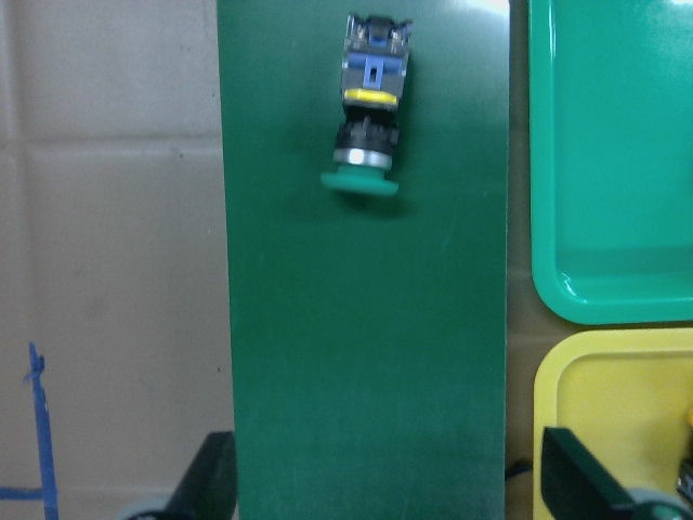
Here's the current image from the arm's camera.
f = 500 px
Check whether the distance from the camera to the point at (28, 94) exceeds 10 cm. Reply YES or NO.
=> YES
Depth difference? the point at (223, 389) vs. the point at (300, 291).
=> 8.3 cm
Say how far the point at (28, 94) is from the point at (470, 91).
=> 28.9 cm
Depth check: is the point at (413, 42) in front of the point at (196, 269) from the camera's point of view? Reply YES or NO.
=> YES
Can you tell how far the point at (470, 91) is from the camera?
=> 25.5 cm
